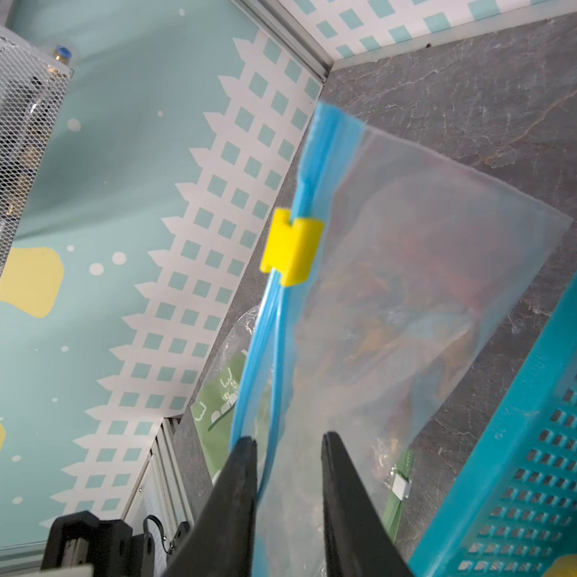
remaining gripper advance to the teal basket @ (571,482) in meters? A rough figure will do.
Around 0.05 m
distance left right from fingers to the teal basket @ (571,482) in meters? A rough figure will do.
Right by 0.15 m
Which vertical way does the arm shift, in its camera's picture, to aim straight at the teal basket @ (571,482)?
Down
